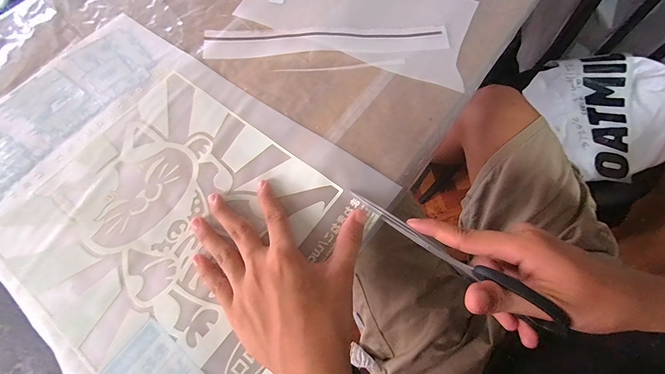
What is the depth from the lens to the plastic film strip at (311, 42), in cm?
34.5
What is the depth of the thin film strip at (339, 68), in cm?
33.0
